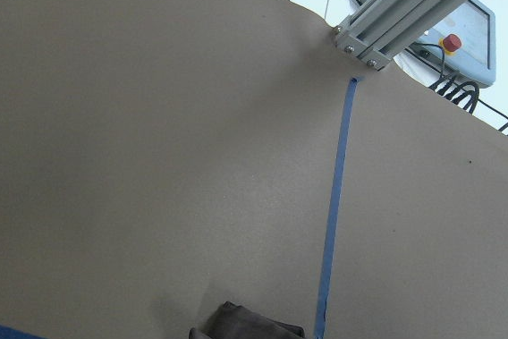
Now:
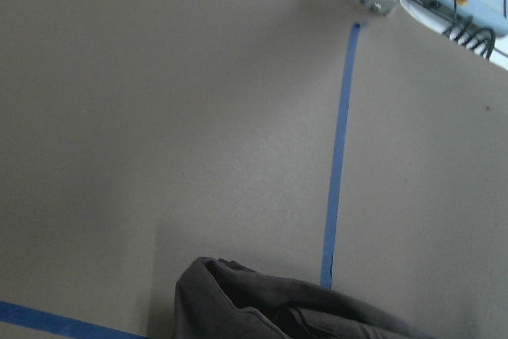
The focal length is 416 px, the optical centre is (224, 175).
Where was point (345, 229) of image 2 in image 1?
[338, 273]
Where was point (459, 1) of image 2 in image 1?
[447, 52]
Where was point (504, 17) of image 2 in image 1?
[488, 68]
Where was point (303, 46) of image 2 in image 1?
[305, 100]
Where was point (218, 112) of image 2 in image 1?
[228, 162]
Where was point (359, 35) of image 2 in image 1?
[356, 89]
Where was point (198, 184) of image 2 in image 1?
[209, 230]
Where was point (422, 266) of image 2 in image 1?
[405, 308]
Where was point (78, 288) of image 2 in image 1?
[101, 326]
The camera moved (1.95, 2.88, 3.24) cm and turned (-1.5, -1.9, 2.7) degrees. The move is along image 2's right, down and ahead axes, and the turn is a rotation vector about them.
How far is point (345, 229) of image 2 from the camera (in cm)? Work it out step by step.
Match in image 1: (338, 273)
Lens distortion: small
With the camera's turn undone = (338, 273) rotated by (1.5, 1.9, -2.7) degrees = (357, 257)
Disparity in y = 257 − 229 = 28 px
Pixels from centre = 257 − 175 = 82 px
Depth = (focal length × move down − pixels from centre × move ahead) / disparity = (416 × 2.88 − 82 × 3.24) / 28 = (1198.08 − 265.68) / 28 = 932.4 / 28 = 33.3 cm
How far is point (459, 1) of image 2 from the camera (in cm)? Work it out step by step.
Match in image 1: (447, 52)
Lens distortion: small
With the camera's turn undone = (447, 52) rotated by (1.5, 1.9, -2.7) degrees = (461, 27)
Disparity in y = 27 − 1 = 26 px
Pixels from centre = 27 − 175 = -148 px
Depth = (focal length × move down − pixels from centre × move ahead) / disparity = (416 × 2.88 − (-148) × 3.24) / 26 = (1198.08 − (-479.52)) / 26 = 1677.6 / 26 = 64.5 cm
